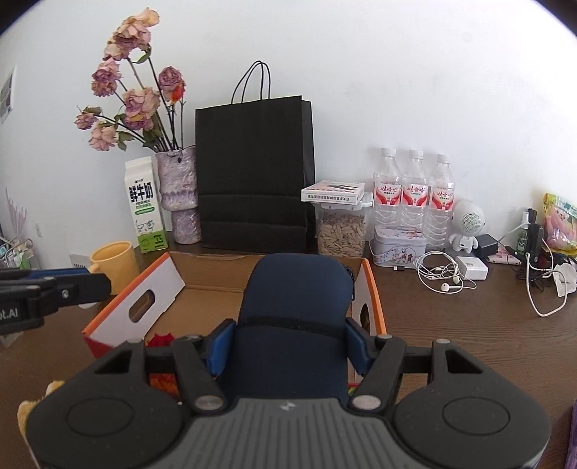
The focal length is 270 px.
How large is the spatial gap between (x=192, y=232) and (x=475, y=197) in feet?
2.28

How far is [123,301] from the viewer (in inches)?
12.17

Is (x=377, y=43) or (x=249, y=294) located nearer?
(x=249, y=294)

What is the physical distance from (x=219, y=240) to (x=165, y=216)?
0.647 feet

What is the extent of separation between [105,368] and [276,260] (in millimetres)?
117

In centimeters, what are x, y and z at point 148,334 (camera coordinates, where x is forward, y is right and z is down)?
(34.1, -20.4, 10.7)

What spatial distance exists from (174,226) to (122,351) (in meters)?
0.62

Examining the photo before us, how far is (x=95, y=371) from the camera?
0.06 metres

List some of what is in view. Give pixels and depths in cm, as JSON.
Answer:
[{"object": "navy soft pouch", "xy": [294, 310], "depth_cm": 13.2}, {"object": "open cardboard box", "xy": [216, 278], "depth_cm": 43.5}, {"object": "bench", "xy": [451, 325], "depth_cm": 33.6}]

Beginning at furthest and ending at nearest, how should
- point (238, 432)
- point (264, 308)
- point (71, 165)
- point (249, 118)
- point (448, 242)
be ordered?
point (71, 165), point (448, 242), point (249, 118), point (264, 308), point (238, 432)

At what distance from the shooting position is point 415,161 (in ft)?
1.63

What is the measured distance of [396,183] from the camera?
0.52 meters

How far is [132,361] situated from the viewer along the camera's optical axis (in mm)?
69

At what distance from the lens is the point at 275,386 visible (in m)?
0.10

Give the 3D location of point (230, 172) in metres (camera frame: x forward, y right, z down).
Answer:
(0.535, -0.123, -0.184)

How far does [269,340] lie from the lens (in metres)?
0.12

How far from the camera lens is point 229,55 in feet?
1.66

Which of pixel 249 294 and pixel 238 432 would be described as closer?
pixel 238 432
